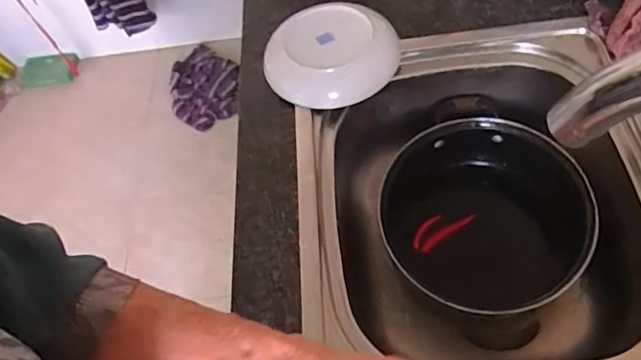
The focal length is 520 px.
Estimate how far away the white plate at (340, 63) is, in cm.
66.0
